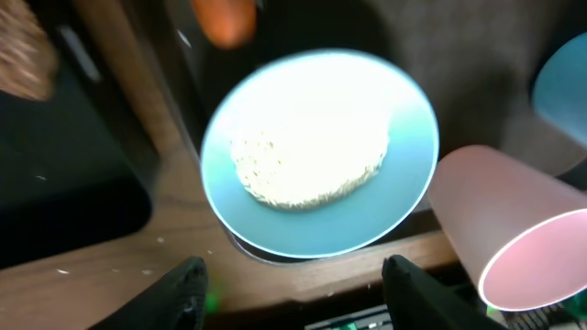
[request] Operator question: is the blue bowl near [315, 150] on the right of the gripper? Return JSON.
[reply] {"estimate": true}
